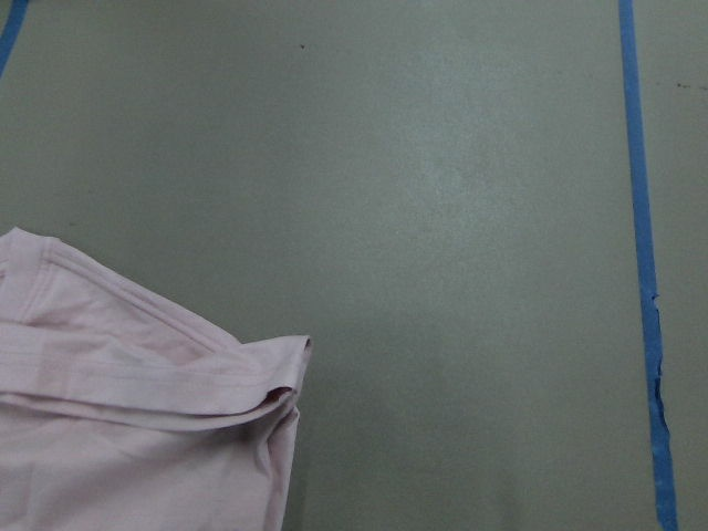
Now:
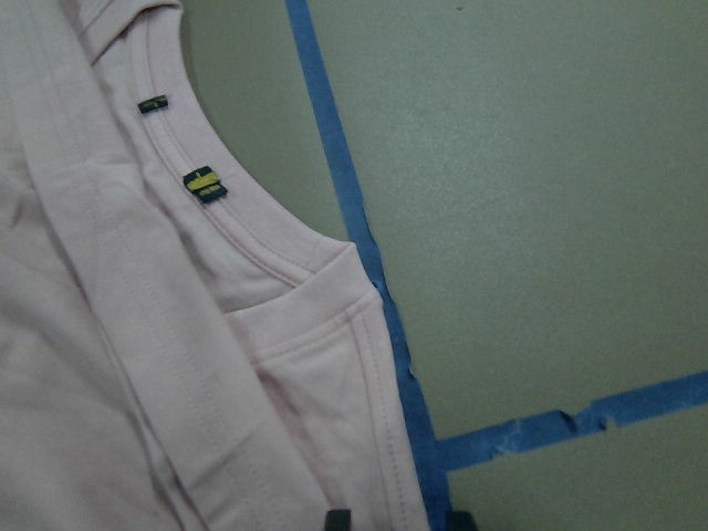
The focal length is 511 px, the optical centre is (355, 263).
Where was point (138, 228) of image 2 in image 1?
out of view
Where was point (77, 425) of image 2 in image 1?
out of view
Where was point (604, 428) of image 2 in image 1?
out of view
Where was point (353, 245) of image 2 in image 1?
out of view
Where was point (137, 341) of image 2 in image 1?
out of view
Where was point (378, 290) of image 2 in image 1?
out of view
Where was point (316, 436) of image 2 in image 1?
out of view
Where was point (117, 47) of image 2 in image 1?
out of view
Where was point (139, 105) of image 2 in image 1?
out of view
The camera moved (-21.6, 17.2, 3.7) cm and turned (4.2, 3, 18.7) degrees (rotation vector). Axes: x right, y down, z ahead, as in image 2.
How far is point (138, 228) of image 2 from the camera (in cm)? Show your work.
Match in image 1: out of view, so can't triangulate
Depth by eye ~ 19.8 cm
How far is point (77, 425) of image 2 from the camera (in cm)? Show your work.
Match in image 1: out of view, so can't triangulate
Depth by eye ~ 17.0 cm
